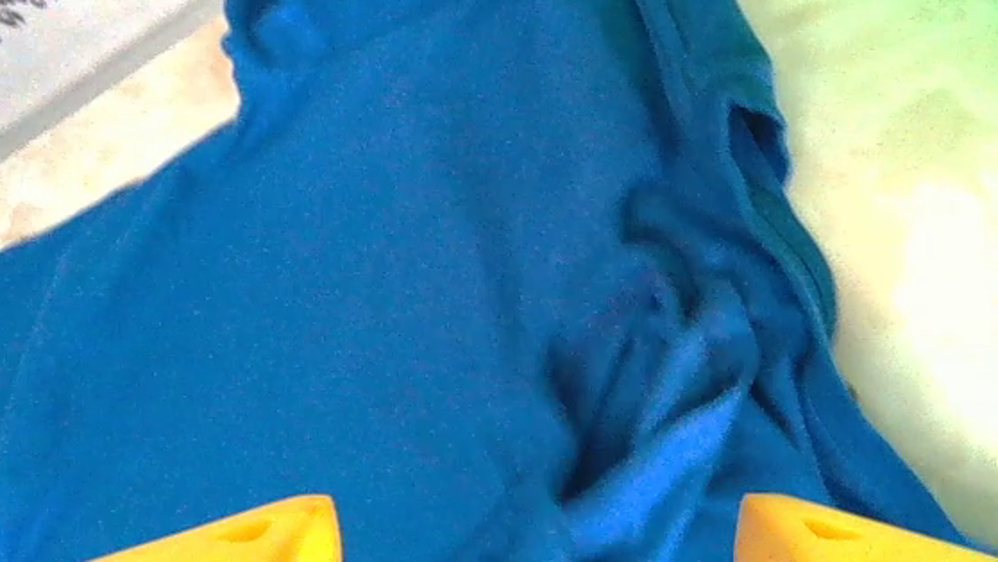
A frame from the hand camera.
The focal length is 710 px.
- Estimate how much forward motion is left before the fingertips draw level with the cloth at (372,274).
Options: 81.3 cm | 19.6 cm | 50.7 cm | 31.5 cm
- 19.6 cm
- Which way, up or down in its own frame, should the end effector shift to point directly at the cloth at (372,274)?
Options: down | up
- down
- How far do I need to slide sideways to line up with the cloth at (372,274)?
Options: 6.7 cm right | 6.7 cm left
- 6.7 cm left
